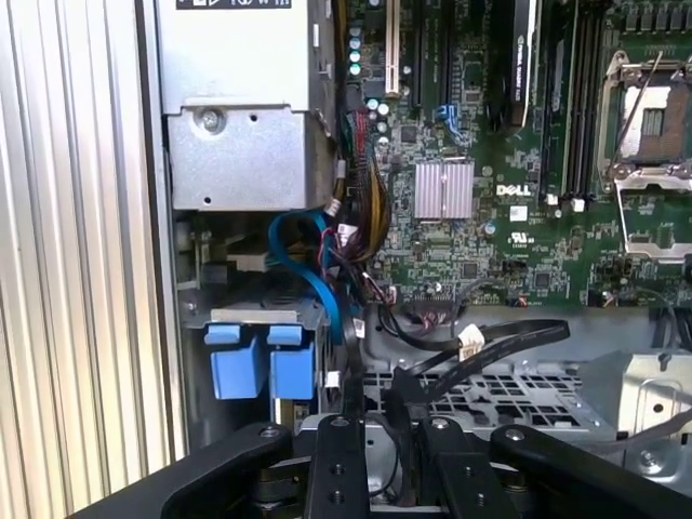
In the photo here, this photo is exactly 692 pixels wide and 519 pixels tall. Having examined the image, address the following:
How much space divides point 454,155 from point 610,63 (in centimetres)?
12.8

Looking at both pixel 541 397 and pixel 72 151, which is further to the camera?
pixel 72 151

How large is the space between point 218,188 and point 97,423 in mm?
330

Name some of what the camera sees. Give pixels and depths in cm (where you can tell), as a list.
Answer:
- blue cable [314,270]
- perforated cage [487,389]: 33.2 cm

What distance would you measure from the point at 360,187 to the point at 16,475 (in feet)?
1.449

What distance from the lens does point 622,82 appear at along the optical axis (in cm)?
31.0

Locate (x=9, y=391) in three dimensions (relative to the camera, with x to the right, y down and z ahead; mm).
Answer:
(-319, 121, 399)

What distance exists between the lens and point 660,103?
0.311m

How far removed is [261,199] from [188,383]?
10.7 centimetres

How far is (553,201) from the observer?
0.311m

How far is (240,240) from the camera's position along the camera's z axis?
0.273 metres

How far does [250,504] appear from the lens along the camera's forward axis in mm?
103

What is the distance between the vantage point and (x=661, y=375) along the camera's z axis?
0.266 metres

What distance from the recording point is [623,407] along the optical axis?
272 mm

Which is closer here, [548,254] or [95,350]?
[548,254]

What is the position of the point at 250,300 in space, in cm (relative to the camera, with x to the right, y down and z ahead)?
(-5.3, 2.0, 23.5)

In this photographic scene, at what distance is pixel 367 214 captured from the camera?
0.266 m

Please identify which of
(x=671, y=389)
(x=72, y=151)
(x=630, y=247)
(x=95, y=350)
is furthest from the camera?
(x=95, y=350)
